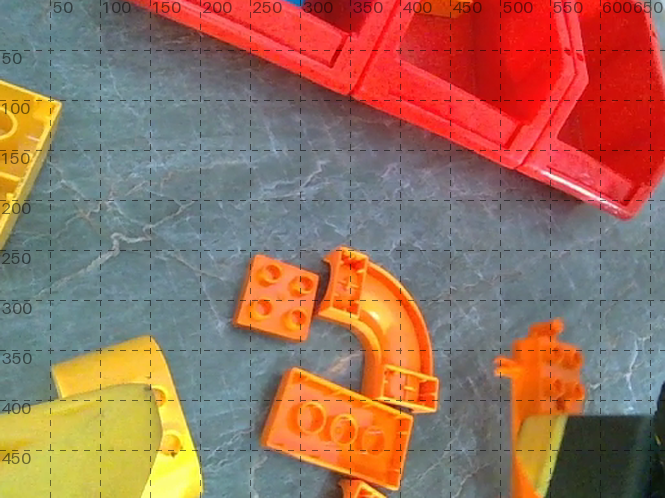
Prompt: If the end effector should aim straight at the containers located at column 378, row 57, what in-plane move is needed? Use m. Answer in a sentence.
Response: In the plane perpendicular to the gripper's axis, the tool must move to align with the containers located at column 378, row 57 by 0.014 meters left and 0.034 meters up.

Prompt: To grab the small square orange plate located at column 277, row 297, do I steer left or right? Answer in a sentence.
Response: The small square orange plate located at column 277, row 297 lies to the gripper's left.

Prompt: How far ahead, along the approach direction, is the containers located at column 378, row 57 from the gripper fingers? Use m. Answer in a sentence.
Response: The approach-axis offset between the TCP and the containers located at column 378, row 57 is 0.197 meters.

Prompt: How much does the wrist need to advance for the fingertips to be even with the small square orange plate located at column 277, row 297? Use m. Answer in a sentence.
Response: Along the tool axis, the small square orange plate located at column 277, row 297 sits beyond the tool tip by 0.116 meters.

